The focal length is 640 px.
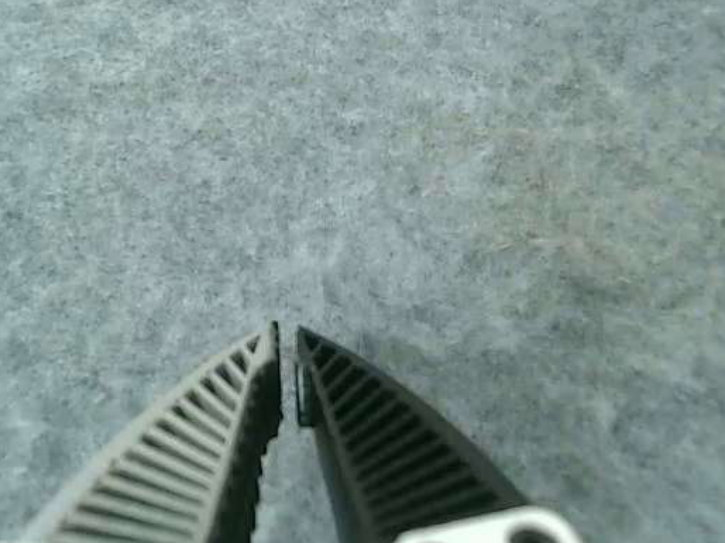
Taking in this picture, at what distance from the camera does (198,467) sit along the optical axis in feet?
0.306

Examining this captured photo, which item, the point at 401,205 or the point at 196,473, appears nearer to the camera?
the point at 196,473

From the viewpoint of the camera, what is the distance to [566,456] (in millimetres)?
152

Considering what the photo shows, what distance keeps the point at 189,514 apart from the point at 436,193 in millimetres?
112

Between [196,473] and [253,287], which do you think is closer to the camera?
[196,473]

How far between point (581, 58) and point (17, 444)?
182 millimetres

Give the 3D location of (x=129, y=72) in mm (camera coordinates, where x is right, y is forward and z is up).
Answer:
(-69, 187, 59)

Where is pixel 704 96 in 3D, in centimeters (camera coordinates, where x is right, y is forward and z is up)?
(9.7, 18.2, 4.9)

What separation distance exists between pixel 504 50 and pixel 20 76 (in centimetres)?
14.3

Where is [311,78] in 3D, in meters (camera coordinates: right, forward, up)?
(-0.015, 0.186, 0.056)

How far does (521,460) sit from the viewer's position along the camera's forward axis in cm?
15.3

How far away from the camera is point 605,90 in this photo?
18.3cm

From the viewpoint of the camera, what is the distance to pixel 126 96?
0.604ft

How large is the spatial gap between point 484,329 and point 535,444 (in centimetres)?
3.0

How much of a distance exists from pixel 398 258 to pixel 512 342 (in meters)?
0.036

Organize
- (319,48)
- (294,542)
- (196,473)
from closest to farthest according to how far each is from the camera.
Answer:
(196,473) < (294,542) < (319,48)

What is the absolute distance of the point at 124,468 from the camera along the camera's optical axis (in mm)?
90

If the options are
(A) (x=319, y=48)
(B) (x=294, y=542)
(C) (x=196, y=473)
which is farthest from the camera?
(A) (x=319, y=48)

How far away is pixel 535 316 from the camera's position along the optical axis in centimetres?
16.3

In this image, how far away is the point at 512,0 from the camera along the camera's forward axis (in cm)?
19.3

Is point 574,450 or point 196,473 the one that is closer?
point 196,473

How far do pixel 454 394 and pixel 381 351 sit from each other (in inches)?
0.81

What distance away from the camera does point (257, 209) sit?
0.565 ft
